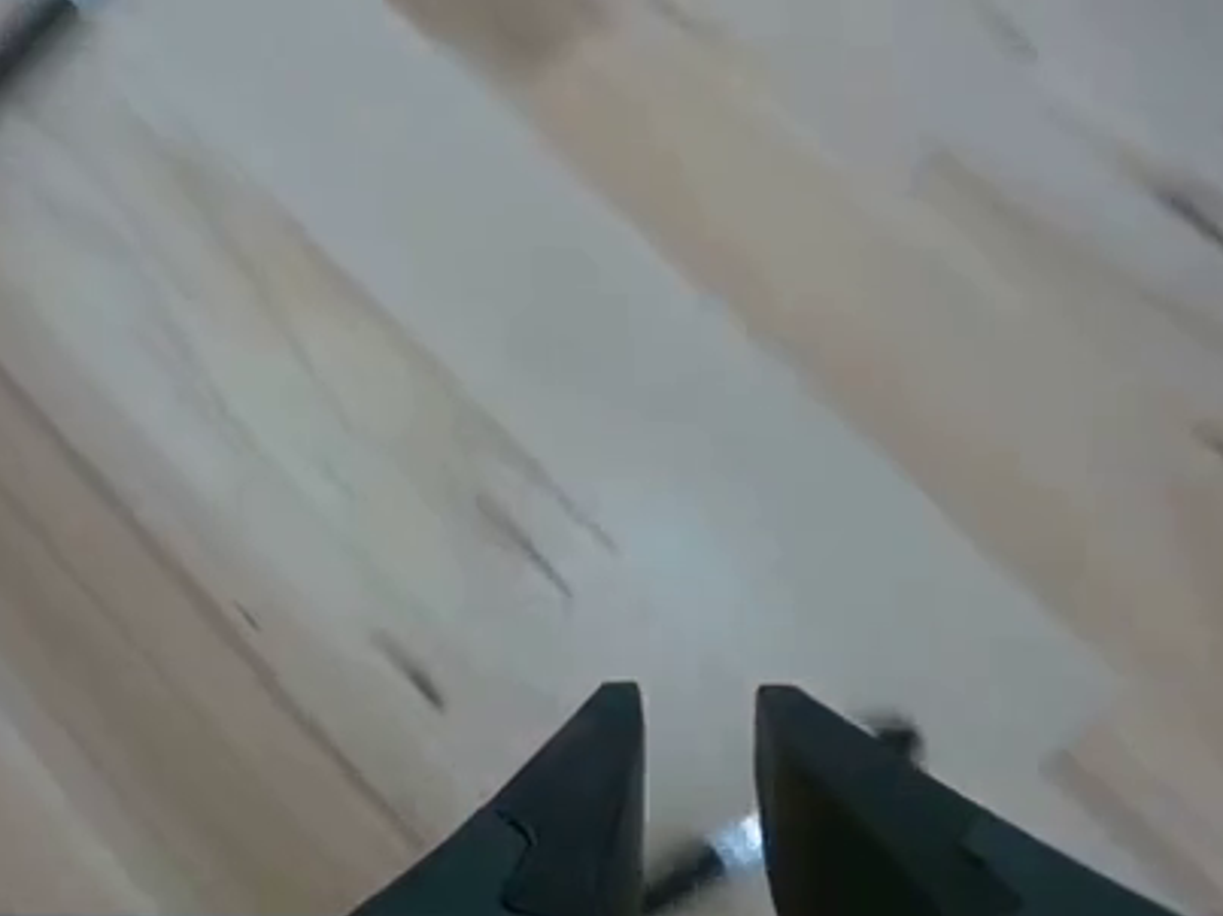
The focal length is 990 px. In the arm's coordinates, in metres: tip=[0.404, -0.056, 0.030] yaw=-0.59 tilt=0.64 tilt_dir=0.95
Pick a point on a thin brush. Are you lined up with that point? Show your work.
Thin brush: at (684, 881)
Going straight down, the gripper lands at: (665, 753)
Gap right in the image: about 0.003 m
Gap up in the image: about -0.019 m
Image right, in the arm's axes = (cos(yaw), sin(yaw)) = (cos(-0.59), sin(-0.59)) = (0.831, -0.556)
Image up, in the arm's axes = (-sin(yaw), cos(yaw)) = (0.556, 0.831)
Move = gap right * image right + gap up * image up = 0.003 * (0.831, -0.556) + (-0.019) * (0.556, 0.831) = (-0.008, -0.017) m
Target = tip + move = (0.404, -0.056) + (-0.008, -0.017) = (0.396, -0.073) m
Distance to move = sqrt((-0.008)^2 + (-0.017)^2) = 0.019 m
Lined up (within 0.02 m)? 0.019 < 0.02, so yes
